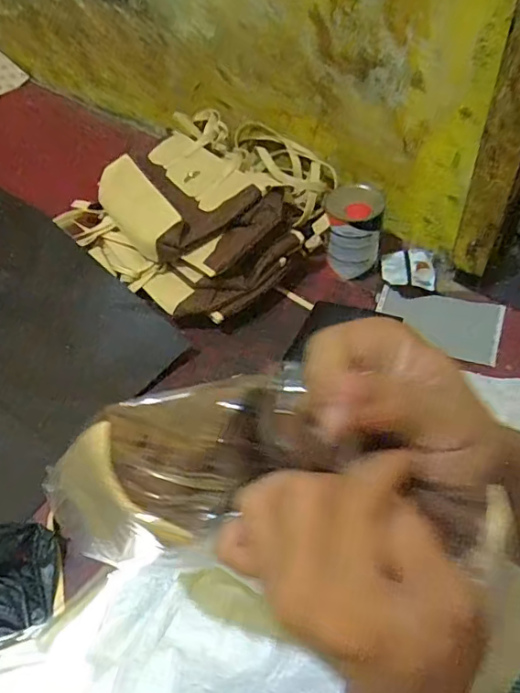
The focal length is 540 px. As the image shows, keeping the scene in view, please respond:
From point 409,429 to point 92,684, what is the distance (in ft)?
1.829

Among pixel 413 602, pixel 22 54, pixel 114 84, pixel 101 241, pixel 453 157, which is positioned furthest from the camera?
pixel 22 54

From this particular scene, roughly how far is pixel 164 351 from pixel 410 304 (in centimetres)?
44.6

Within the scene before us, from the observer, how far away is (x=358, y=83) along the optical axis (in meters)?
0.905

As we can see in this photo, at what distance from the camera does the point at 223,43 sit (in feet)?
3.604

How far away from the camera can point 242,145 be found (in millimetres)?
1158

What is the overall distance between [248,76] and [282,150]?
0.179 metres

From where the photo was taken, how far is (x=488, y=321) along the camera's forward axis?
0.930 meters

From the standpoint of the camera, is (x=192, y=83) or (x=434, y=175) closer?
(x=434, y=175)

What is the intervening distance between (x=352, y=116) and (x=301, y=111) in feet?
0.359

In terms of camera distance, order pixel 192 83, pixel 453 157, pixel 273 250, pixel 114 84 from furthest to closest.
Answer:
pixel 114 84 > pixel 192 83 > pixel 273 250 > pixel 453 157

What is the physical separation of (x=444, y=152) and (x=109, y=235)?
0.629m

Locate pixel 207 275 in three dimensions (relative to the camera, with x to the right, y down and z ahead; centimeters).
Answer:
(-8.8, -11.9, 91.2)

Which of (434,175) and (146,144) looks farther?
(146,144)

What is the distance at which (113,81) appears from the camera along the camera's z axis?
4.773 ft

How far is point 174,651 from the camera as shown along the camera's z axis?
566mm

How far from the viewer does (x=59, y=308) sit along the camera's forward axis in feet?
3.135

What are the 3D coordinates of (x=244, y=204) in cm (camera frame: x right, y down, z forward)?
(-2.6, -24.3, 92.7)

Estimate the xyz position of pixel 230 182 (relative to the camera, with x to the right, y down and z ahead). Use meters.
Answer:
(-0.053, -0.293, 0.971)

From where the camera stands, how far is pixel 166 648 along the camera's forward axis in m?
0.572

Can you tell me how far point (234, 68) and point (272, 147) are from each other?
0.192 metres

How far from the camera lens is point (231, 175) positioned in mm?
987

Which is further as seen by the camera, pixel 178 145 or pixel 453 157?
pixel 178 145
